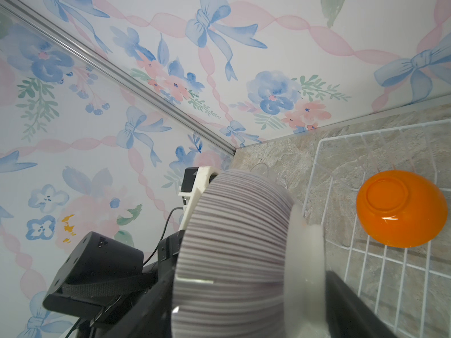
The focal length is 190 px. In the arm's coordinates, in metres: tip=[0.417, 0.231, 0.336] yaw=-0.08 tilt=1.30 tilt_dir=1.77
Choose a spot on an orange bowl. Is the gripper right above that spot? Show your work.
Orange bowl: pixel (401, 209)
Where the gripper would land: (248, 281)
Offset right in the picture ≈ 0.058 m
Offset up in the picture ≈ 0.111 m
Picture right, in the arm's axes = (cos(yaw), sin(yaw)) = (cos(-0.08), sin(-0.08)) = (0.997, -0.080)
Picture up, in the arm's axes = (-sin(yaw), cos(yaw)) = (0.080, 0.997)
Move = offset right * picture right + offset up * picture up = 0.058 * (0.997, -0.080) + 0.111 * (0.080, 0.997) = (0.067, 0.106) m
Target = tip + move = (0.417, 0.231) + (0.067, 0.106) = (0.484, 0.337) m
Distance to move = sqrt(0.067^2 + 0.106^2) = 0.125 m
Lined up (within 0.02 m)? 0.125 >= 0.02, so no
